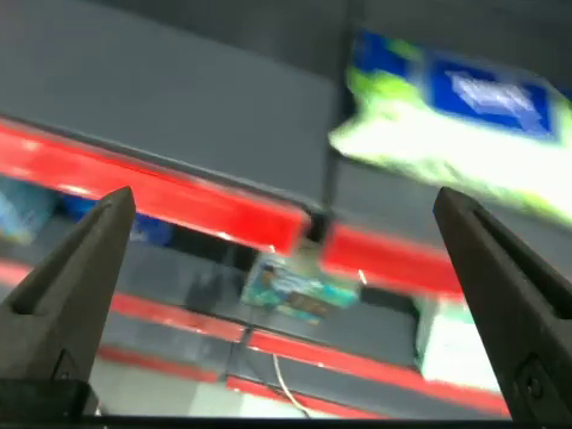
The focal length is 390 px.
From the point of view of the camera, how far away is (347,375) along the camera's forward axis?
0.958 meters

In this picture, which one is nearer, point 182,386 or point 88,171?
point 88,171

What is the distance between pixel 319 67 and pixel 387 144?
0.103 meters

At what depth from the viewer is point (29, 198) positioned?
528mm

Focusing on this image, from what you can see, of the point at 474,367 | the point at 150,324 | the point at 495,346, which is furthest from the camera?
the point at 150,324

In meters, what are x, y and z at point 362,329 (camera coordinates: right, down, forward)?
(0.124, 0.189, 0.656)

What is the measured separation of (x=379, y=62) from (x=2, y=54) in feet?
0.943

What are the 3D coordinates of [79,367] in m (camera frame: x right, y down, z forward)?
(-0.045, 0.033, 0.081)

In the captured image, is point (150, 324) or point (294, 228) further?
point (150, 324)

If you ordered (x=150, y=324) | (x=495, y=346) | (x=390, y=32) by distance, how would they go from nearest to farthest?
(x=495, y=346) < (x=390, y=32) < (x=150, y=324)

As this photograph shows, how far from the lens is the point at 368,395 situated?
37.61 inches

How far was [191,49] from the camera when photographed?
31.9cm

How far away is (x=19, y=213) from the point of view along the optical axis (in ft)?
1.703

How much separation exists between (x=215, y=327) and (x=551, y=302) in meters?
0.580

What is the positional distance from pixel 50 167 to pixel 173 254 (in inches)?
14.73

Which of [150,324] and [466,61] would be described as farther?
[150,324]

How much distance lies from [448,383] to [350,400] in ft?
1.107

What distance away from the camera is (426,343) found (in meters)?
0.634

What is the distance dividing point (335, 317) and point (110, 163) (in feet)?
1.588

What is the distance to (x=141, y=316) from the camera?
61.3 centimetres

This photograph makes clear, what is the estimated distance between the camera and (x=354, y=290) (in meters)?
0.489

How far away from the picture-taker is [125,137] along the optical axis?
10.66 inches

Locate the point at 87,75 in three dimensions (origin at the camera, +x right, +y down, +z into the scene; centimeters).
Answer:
(-15.1, -10.6, 28.6)
